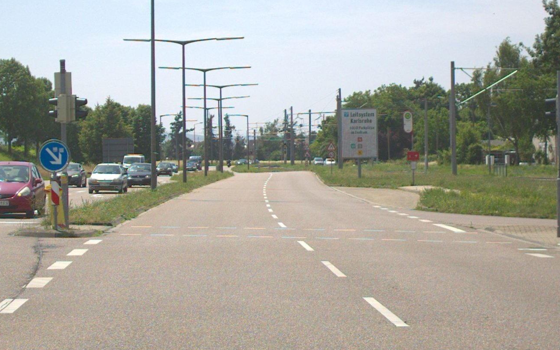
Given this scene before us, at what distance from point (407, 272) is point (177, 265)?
3.37 meters

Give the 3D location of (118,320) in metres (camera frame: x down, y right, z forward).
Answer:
(1.39, -1.55, 14.23)

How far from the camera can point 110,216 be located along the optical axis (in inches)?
1396

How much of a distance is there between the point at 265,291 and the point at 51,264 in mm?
5033

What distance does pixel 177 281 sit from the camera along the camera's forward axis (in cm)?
1869

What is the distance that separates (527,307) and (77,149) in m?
16.1

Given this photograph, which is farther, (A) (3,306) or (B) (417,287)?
(B) (417,287)

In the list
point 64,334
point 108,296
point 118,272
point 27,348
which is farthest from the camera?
point 118,272

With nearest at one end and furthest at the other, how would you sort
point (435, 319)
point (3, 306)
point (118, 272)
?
1. point (435, 319)
2. point (3, 306)
3. point (118, 272)

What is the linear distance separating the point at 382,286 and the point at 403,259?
4.68 m

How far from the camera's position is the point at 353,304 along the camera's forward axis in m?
15.9

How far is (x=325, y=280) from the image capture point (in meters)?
19.1

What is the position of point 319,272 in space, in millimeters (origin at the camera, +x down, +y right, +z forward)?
(1318, 541, 20247)

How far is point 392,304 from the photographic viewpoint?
15.9 m

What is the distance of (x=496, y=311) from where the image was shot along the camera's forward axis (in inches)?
603

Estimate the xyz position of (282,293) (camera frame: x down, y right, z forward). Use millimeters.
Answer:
(1373, 34, 17207)

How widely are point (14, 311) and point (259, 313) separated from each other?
2.50 m

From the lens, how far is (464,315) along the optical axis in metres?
14.9

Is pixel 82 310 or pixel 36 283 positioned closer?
pixel 82 310

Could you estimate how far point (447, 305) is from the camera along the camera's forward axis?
623 inches

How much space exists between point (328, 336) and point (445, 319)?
6.44 feet

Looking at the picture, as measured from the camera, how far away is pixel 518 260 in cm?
2318
